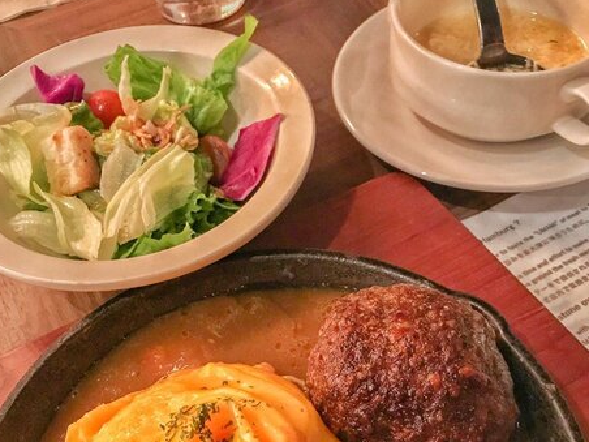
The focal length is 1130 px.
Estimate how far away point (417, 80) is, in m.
0.514
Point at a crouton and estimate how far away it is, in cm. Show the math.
Pixel: (71, 161)
Opposite edges: (67, 127), (73, 194)
Size in the image = sqrt((73 - 67)^2 + (194 - 127)^2) = 67 px
Real size ≈ 3.2 cm
Depth = focal length * real size / size in the image = 1130 * 3.2 / 67 = 54.0 cm
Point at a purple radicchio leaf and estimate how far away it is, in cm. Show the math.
Pixel: (250, 158)
Opposite edges: (229, 198), (274, 115)
Size in the image = sqrt((274 - 229)^2 + (198 - 115)^2) = 94 px
Real size ≈ 4.5 cm
Depth = focal length * real size / size in the image = 1130 * 4.5 / 94 = 54.1 cm
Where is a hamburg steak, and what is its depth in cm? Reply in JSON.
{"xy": [416, 386], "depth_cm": 40.7}
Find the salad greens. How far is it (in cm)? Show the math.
Pixel: (125, 157)
Opposite edges: (11, 191), (276, 115)
Size in the image = sqrt((276 - 11)^2 + (191 - 115)^2) = 276 px
Real size ≈ 13.2 cm
Depth = focal length * real size / size in the image = 1130 * 13.2 / 276 = 54.0 cm
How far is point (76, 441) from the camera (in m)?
0.429
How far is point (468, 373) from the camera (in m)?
0.406
